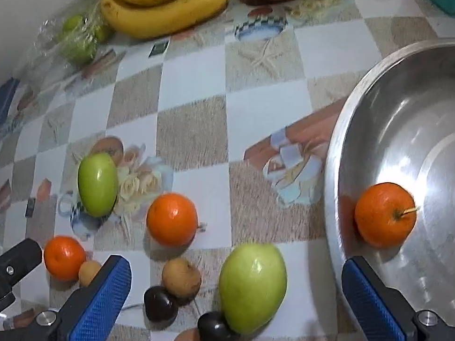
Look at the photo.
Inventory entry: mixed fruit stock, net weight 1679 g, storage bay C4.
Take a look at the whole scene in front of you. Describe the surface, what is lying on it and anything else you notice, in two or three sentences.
A table with a checkered, seashell-patterned covering holds scattered orange, green, brown and dark fruit-like items. A shiny metal bowl on the right has one orange fruit in it, and there are bananas and a plastic bag with green fruit at the top left. The blue-padded fingers of my gripper show at the bottom edge.
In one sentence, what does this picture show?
It shows assorted fruit on a patterned tablecloth beside a metal bowl, with a gripper's blue-padded fingers reaching in from the bottom.
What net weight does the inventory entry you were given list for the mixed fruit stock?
The entry lists a net weight of 1679 g.
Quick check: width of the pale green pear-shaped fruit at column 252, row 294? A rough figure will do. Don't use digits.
four centimetres
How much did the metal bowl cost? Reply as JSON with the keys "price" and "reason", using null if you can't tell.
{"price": null, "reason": "The cost of the metal bowl can't be told from a photo."}
